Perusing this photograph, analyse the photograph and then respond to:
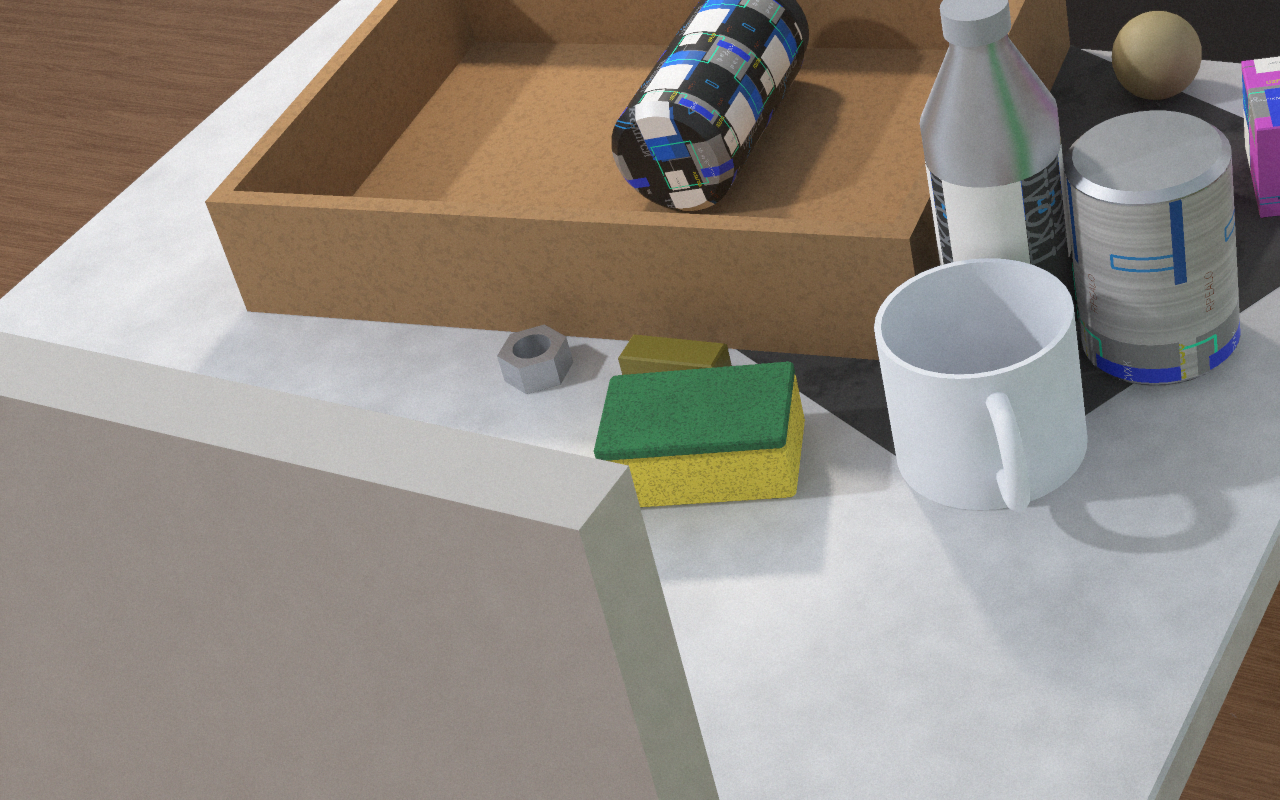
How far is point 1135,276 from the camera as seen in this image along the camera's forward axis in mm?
1000

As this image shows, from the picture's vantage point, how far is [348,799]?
0.552 metres

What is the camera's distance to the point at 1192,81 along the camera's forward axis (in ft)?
4.067

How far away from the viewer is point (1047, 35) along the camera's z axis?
49.04 inches

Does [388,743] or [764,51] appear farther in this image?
[764,51]

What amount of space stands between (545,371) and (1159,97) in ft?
1.234

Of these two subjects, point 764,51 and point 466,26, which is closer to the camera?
point 764,51

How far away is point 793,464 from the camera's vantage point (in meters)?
1.029

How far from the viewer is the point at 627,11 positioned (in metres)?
1.383

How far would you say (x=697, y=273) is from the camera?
1.107 meters

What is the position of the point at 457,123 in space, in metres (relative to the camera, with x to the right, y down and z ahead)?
(-0.112, -0.170, 1.365)

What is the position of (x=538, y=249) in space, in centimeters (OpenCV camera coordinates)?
(-5.2, -7.7, 113.7)

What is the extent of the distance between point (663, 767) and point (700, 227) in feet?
2.068

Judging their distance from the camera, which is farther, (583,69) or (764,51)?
(583,69)

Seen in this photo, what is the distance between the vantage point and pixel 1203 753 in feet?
5.401

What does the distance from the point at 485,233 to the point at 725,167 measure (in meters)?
0.144

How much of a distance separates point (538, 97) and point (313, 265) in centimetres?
22.9

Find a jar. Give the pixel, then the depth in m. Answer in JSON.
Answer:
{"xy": [709, 100], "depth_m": 1.198}

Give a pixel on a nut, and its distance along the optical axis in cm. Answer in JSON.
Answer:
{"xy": [535, 359], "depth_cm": 113.1}
